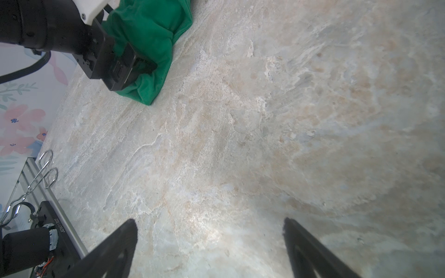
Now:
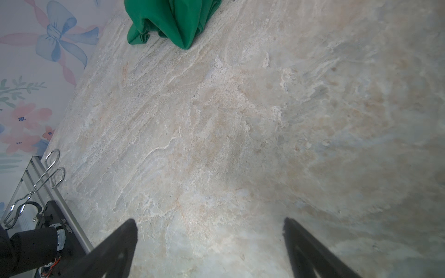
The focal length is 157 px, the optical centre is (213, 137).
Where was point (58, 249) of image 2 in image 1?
[51, 248]
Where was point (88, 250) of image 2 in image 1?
[80, 249]
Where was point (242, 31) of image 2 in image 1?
[227, 20]
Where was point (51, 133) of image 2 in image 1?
[44, 134]
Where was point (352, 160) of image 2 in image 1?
[337, 150]
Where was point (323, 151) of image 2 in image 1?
[307, 141]
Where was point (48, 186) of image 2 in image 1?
[42, 186]
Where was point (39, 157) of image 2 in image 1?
[34, 158]
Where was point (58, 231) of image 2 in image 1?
[51, 231]
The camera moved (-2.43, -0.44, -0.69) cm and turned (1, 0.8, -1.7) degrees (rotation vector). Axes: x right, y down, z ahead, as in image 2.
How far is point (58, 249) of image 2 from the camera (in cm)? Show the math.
In image 1: (51, 248)
Lens distortion: small, but non-square pixels can throw off triangulation
Depth by eye ≈ 29.8 cm
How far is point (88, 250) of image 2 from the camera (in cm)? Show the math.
In image 1: (80, 249)
Lens distortion: small, but non-square pixels can throw off triangulation
Depth by eye ≈ 28.1 cm
